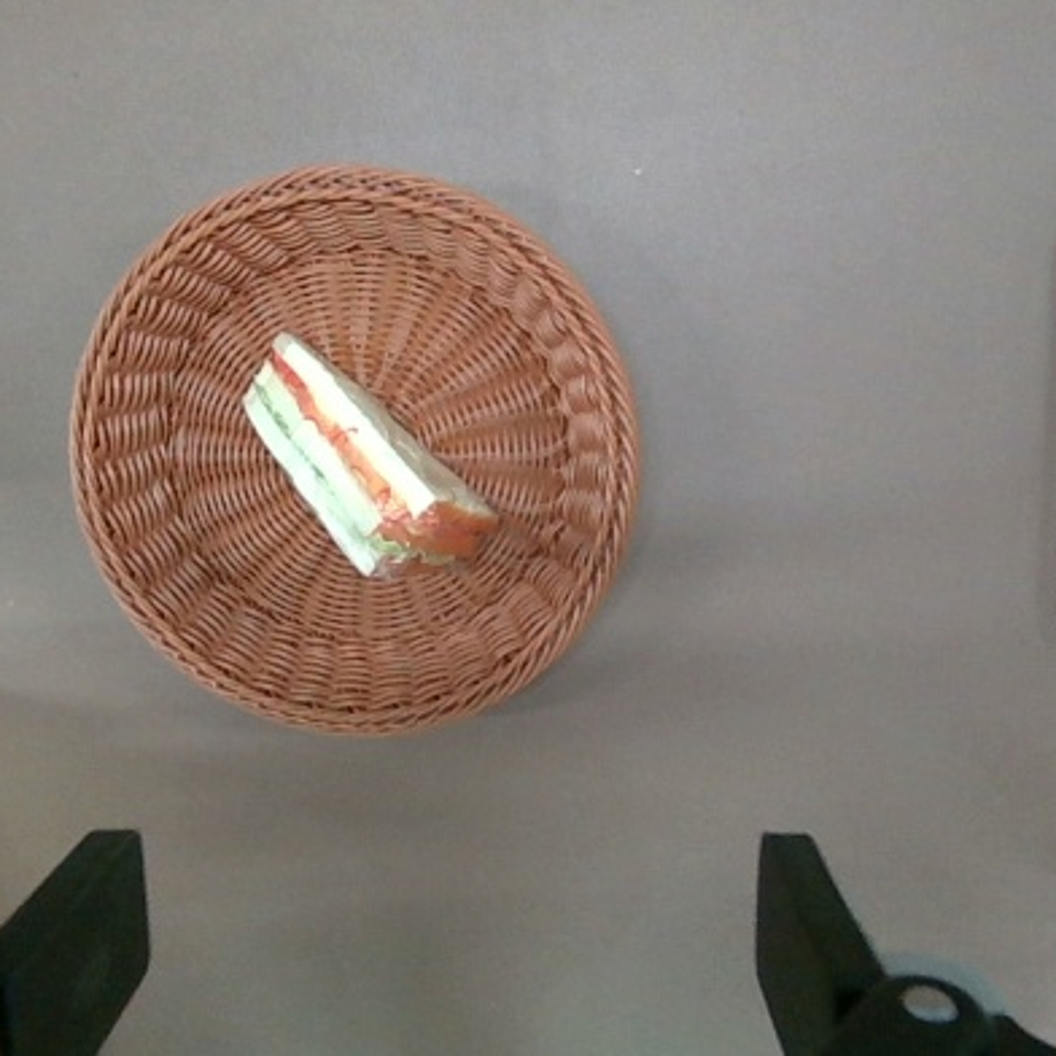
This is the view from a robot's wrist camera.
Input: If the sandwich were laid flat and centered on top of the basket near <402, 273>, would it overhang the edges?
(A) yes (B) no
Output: (B) no
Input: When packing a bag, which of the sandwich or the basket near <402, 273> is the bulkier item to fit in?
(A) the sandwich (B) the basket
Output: (B) the basket
